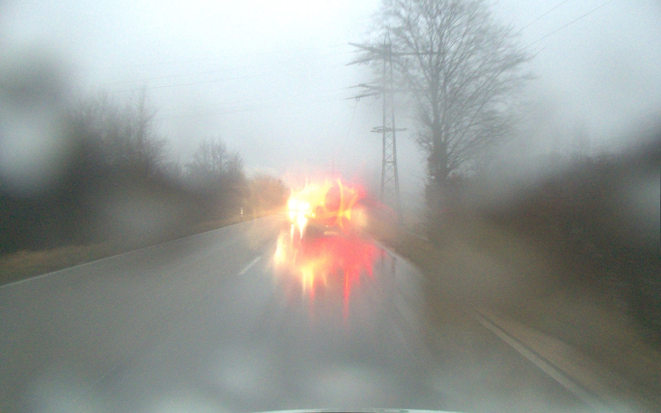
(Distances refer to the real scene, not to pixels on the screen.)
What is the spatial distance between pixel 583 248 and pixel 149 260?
1005 centimetres

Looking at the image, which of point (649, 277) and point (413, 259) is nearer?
point (649, 277)

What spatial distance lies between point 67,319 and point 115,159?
22218mm

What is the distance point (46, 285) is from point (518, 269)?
9.78 meters

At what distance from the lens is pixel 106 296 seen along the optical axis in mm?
9096

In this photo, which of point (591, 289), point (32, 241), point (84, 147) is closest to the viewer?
point (591, 289)

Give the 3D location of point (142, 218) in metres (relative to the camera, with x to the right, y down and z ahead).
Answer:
(-10.87, 0.79, 31.15)

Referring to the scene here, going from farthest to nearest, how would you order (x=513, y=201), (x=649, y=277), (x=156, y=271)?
(x=513, y=201), (x=156, y=271), (x=649, y=277)

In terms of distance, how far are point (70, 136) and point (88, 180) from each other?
1878mm

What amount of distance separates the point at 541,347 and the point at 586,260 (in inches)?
177

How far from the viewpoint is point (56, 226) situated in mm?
19783

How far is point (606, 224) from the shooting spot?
31.0 feet

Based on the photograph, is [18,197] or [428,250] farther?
[18,197]

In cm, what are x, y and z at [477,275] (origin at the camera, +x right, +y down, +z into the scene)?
(298, 144, 1167)

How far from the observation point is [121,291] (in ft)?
31.1

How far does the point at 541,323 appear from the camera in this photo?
24.3ft

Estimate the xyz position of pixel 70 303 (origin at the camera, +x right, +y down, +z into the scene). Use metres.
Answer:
(-3.95, 1.43, 8.28)

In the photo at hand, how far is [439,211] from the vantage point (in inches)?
874

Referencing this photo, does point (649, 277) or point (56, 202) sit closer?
point (649, 277)

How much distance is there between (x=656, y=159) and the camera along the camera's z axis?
28.2 ft

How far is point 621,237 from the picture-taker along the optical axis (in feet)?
28.5

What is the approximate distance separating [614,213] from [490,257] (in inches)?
276

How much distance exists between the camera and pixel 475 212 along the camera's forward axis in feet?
60.5
